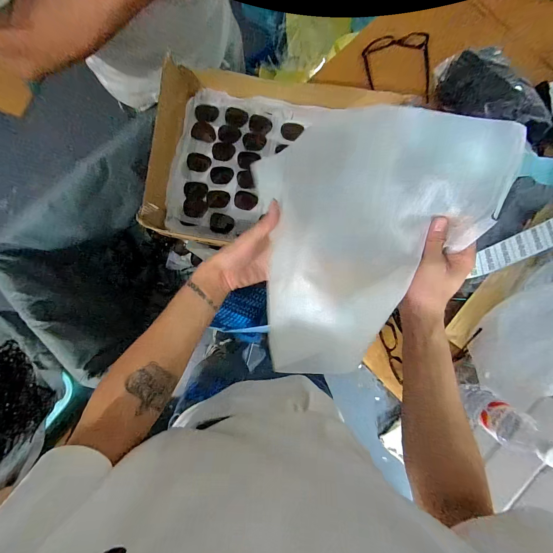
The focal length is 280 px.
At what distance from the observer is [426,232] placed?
334 mm

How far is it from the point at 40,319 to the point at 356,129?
0.78 m

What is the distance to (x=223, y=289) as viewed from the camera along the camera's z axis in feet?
1.26

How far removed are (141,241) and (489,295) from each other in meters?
0.94

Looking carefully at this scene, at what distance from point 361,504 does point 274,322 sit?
0.587 ft

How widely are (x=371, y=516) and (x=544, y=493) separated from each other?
0.41 meters

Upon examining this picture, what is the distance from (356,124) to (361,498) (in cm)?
35.2

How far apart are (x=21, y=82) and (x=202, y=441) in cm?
189.3

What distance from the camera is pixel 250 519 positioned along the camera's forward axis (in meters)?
0.22

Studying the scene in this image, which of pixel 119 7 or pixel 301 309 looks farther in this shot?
pixel 119 7

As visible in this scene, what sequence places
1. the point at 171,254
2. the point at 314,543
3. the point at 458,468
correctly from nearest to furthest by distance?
the point at 314,543, the point at 458,468, the point at 171,254

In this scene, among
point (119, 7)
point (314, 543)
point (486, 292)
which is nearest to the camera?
point (314, 543)

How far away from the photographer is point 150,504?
238 millimetres

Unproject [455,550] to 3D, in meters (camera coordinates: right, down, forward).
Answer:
(0.130, 0.199, 0.206)

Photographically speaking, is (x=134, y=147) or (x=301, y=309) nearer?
(x=301, y=309)

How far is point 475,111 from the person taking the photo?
0.55 meters

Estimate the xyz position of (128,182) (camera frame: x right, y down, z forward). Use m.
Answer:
(-0.407, -0.258, 0.781)

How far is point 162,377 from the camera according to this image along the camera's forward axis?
13.33 inches

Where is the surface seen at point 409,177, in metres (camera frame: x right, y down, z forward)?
(0.141, -0.105, 0.301)

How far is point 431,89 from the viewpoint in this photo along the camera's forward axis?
0.59 metres

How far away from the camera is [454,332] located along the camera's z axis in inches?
22.50

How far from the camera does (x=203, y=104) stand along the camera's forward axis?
0.58m

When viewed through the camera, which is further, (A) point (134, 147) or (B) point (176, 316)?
(A) point (134, 147)
